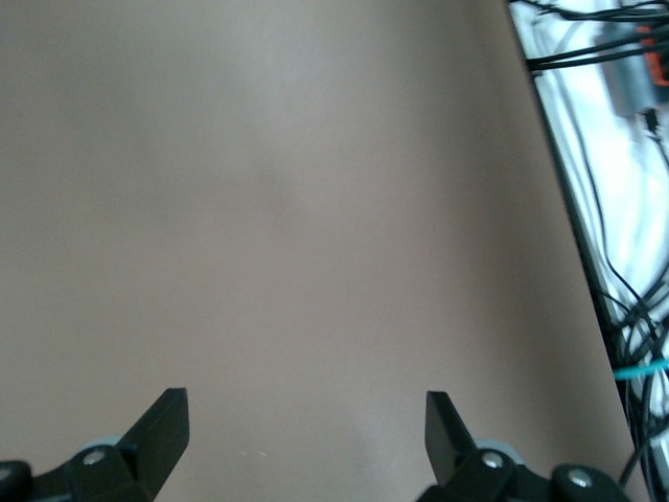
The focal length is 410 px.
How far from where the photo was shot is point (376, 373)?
0.37m

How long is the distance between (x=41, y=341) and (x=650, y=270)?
0.57 metres

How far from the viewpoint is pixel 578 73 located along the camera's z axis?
39.8cm

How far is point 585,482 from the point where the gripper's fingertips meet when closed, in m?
0.10

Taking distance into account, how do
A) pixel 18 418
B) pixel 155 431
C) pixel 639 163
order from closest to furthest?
pixel 155 431, pixel 18 418, pixel 639 163

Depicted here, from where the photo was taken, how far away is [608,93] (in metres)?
0.40

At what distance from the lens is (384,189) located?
374 mm

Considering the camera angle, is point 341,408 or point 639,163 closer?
point 341,408

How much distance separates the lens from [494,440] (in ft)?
1.24

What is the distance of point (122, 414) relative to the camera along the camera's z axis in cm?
34.5

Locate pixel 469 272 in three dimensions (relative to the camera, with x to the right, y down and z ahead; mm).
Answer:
(125, 19, 380)

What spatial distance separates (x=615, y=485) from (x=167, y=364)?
1.100 ft

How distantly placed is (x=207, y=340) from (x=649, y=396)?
0.44m

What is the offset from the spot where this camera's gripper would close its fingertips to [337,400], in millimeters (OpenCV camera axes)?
(11, 73, 200)

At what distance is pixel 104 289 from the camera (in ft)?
1.14

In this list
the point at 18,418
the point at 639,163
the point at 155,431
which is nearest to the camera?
the point at 155,431

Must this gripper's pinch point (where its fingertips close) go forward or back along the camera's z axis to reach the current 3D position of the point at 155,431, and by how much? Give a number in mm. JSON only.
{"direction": "back", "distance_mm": 41}

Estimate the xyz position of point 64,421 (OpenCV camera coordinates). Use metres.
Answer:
(-0.232, 0.144, 0.340)

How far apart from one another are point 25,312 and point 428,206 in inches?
14.32

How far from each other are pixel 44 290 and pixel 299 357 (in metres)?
0.23

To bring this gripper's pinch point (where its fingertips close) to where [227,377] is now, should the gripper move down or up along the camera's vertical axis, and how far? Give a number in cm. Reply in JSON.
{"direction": "down", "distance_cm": 5.0}

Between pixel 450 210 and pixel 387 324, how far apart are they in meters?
0.12

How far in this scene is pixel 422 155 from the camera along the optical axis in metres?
0.38

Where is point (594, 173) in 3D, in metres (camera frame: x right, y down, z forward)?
(0.255, -0.079, 0.397)

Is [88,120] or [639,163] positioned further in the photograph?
[639,163]

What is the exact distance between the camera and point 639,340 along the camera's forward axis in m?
0.40
